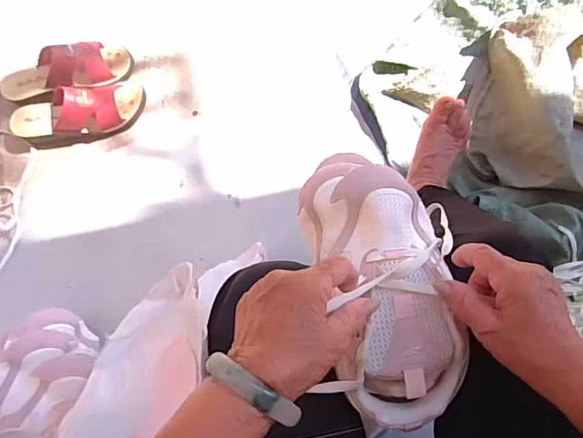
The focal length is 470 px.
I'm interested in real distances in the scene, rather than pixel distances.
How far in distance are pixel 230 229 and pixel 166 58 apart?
360 mm

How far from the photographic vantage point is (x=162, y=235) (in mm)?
860

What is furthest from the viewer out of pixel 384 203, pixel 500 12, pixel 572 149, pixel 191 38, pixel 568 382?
pixel 191 38

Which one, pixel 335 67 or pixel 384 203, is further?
pixel 335 67

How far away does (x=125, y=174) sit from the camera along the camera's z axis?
2.973 feet

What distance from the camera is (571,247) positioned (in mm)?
670

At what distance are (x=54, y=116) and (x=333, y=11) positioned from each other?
0.536 metres

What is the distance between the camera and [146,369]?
1.586 ft

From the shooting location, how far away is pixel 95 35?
0.989m

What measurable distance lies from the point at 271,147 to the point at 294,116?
0.245 ft

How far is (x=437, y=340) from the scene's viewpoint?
0.356 meters

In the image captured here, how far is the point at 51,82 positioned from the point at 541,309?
0.922 meters

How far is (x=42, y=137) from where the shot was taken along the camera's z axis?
0.942m

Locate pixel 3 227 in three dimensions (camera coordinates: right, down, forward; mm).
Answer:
(-476, 20, 917)

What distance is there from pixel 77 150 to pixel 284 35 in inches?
16.95

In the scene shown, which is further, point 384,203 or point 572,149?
point 572,149

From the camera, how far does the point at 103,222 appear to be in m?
0.891

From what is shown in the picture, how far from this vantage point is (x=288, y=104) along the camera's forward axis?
916 mm

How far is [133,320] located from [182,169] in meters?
0.444

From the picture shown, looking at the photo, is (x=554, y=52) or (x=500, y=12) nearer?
(x=554, y=52)

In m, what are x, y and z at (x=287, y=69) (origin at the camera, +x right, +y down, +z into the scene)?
(0.000, -0.282, 0.936)

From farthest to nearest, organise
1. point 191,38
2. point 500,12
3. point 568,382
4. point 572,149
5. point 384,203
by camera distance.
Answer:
point 191,38 → point 500,12 → point 572,149 → point 384,203 → point 568,382

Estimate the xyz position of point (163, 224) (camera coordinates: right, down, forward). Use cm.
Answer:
(-20.9, 1.3, 86.2)
